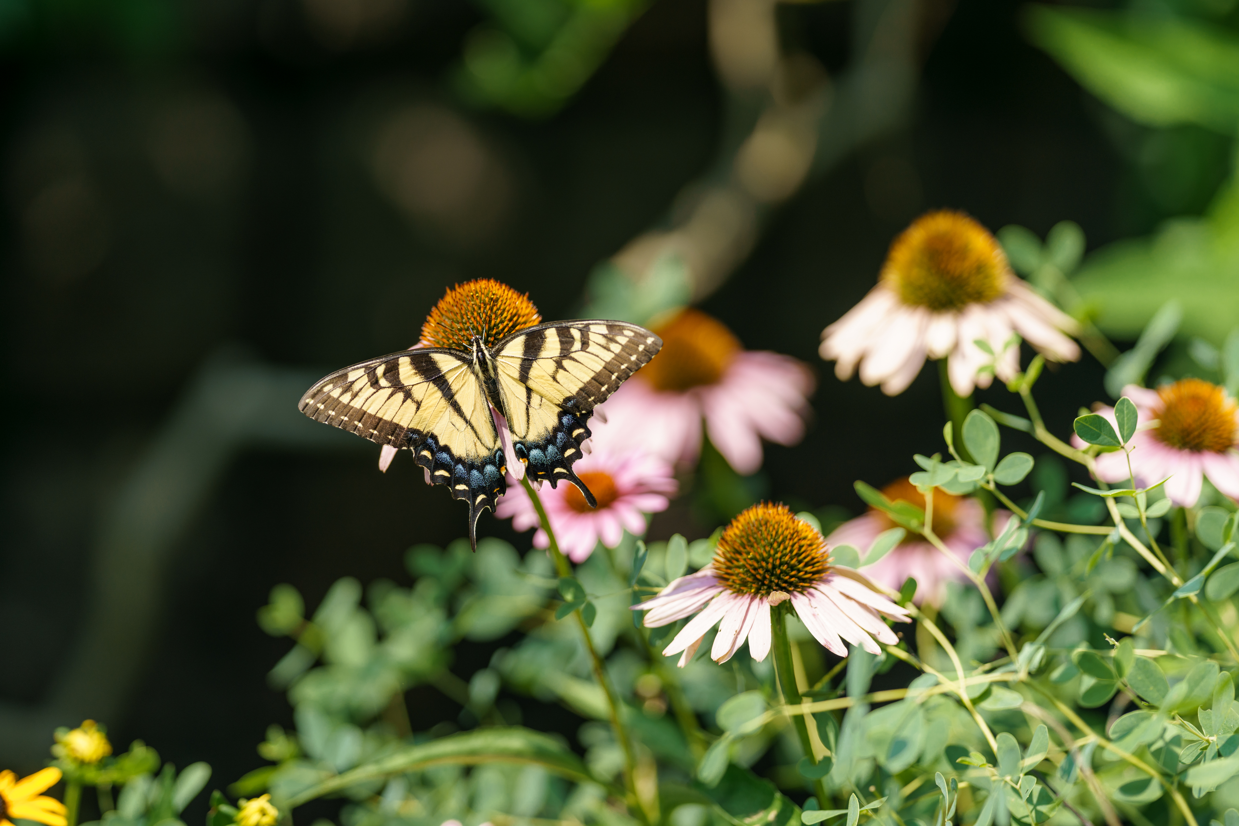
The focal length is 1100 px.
the green leaf located at (461,755) z-depth = 0.283 m
Euclidean distance the butterfly perched on flower located at (487,390) to the flower stem located at (595,659) = 0.079 m
Distance (the pink flower located at (767,582), the green leaf located at (461,755)) = 0.092 m
the butterfly perched on flower located at (487,390) depth value = 0.301 m
range offset point (945,302) behind point (465,369) = 0.067 m
camera range to the flower stem located at (595,659) = 0.275 m
farther from lens, point (1110,432) or point (1047,705) = Point (1047,705)
